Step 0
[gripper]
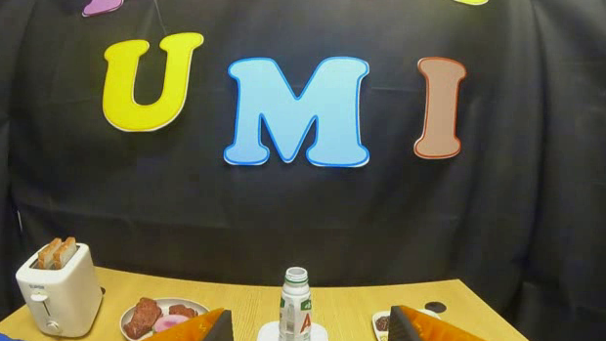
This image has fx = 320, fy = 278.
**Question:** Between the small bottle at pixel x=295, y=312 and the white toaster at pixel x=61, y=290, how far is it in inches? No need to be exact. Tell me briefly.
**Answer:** approx 16 in

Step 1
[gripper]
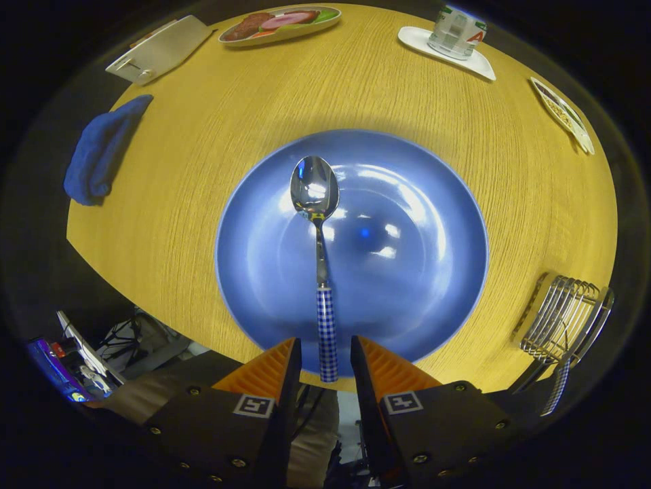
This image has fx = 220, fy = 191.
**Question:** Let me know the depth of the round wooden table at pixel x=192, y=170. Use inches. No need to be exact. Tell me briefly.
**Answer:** The depth is 7 in.

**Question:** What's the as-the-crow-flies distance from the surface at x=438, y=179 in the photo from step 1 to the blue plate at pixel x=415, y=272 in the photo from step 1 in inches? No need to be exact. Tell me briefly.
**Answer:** ~3 in

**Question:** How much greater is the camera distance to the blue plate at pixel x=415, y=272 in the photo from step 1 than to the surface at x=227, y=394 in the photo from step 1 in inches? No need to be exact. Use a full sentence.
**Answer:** The blue plate at pixel x=415, y=272 in the photo from step 1 is farther by 4 in.

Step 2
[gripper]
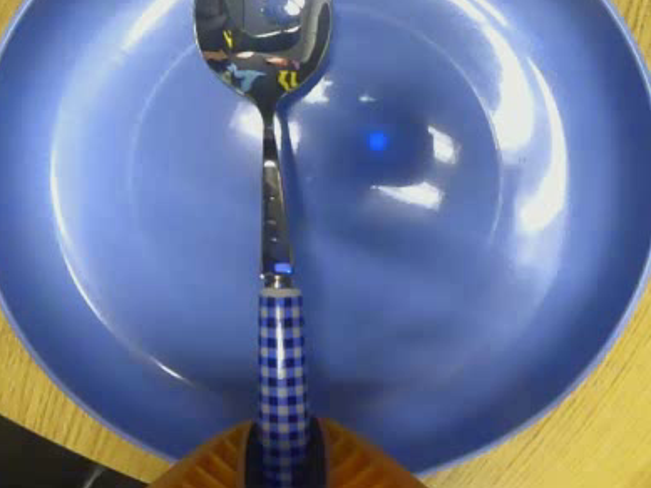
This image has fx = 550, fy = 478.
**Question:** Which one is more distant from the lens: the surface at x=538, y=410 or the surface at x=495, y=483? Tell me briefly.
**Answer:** It would be the surface at x=495, y=483.

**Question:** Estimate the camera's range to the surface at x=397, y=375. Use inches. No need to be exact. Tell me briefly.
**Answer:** 7 in or so.

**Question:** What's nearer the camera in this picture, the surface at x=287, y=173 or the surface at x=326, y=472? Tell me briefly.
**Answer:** The surface at x=326, y=472 is closer.

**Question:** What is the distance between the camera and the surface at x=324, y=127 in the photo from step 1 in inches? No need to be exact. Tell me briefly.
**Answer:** That's 6 in.

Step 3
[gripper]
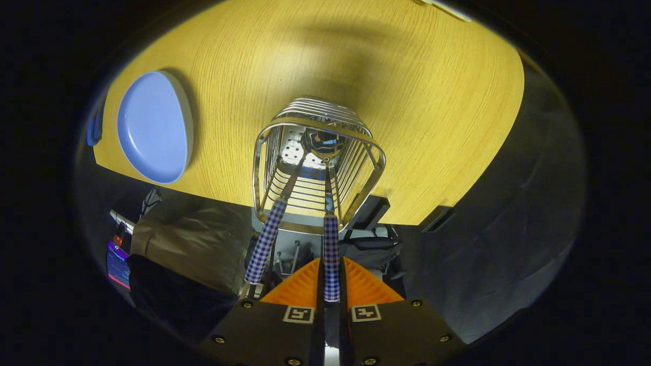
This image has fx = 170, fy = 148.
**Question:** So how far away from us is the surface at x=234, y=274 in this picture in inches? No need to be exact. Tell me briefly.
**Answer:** The depth is 13 in.

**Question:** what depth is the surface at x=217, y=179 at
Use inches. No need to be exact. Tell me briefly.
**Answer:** Roughly 9 in.

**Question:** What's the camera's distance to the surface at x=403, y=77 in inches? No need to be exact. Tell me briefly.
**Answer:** Approximately 5 in.

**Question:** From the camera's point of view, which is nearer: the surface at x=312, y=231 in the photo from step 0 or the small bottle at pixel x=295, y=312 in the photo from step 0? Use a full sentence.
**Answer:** Pretty sure it's the small bottle at pixel x=295, y=312 in the photo from step 0.

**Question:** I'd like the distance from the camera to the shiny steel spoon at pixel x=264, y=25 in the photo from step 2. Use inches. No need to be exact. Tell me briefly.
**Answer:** Somewhere near 5 in.

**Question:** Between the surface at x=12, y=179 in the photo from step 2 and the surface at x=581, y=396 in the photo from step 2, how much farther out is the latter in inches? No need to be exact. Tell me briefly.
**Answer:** 2 in, approximately.

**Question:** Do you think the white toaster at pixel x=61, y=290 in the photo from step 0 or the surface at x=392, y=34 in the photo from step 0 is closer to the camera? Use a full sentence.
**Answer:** The closer one is the white toaster at pixel x=61, y=290 in the photo from step 0.

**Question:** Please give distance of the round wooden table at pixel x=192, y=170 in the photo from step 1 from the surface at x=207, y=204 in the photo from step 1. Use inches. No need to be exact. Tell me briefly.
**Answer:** About 2 in apart.

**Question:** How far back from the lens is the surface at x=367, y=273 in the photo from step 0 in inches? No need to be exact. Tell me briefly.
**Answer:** It's about 31 in away.

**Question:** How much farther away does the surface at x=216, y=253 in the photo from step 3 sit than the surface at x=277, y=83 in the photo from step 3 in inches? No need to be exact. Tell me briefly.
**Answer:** Around 7 in, I think.

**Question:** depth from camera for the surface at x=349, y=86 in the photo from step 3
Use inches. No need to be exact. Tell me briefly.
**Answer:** Somewhere near 6 in.

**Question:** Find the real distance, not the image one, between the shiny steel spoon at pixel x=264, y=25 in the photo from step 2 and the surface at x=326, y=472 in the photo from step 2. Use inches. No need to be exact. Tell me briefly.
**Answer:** Estimated: 5 in.

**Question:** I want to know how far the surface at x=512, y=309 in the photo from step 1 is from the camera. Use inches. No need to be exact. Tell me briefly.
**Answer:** Estimated at 6 in.

